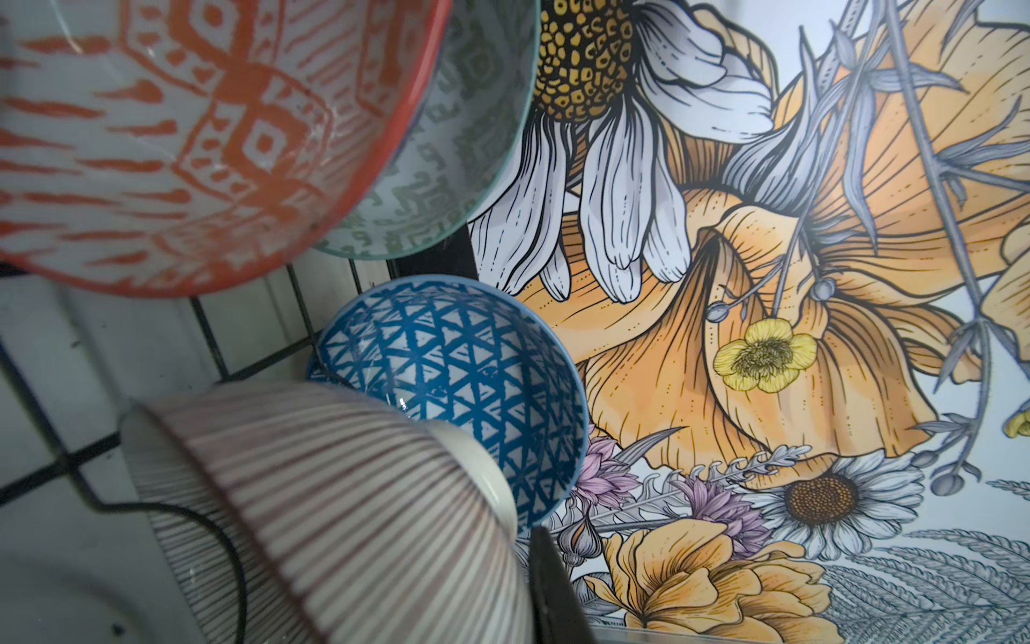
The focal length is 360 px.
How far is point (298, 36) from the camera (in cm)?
9.2
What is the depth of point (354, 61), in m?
0.090
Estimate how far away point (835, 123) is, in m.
0.208
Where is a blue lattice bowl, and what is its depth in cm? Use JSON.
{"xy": [456, 379], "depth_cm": 19.3}
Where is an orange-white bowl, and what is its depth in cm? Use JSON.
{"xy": [167, 140], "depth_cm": 9.1}
